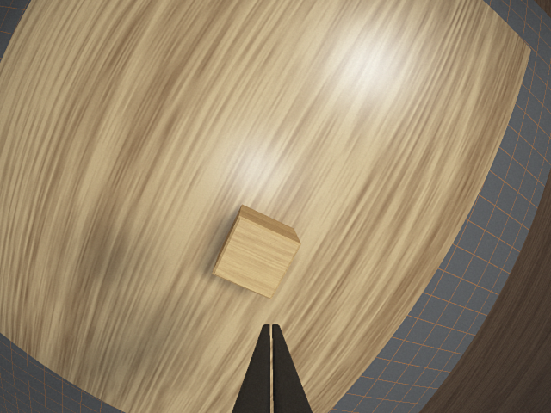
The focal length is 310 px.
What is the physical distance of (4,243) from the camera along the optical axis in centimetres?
21.2

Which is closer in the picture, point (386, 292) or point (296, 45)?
point (296, 45)

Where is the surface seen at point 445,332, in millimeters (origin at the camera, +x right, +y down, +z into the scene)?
(168, 124, 257)

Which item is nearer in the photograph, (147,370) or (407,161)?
(407,161)

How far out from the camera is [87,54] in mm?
190

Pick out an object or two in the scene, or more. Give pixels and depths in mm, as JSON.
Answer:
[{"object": "cube", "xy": [256, 252], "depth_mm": 184}]

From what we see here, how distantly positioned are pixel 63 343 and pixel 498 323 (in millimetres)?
1424

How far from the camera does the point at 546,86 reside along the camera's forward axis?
218 millimetres

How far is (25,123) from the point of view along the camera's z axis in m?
0.195

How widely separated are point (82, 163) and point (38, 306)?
0.153m

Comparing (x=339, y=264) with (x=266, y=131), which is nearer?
(x=266, y=131)

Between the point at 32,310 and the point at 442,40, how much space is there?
1.467ft

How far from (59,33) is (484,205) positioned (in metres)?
0.396

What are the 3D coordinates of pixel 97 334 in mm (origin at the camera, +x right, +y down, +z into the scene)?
(-161, 117, 233)

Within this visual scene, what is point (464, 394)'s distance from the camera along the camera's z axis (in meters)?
1.064

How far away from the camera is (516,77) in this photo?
0.214 metres

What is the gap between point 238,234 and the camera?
0.181 meters

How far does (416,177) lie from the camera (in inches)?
8.86
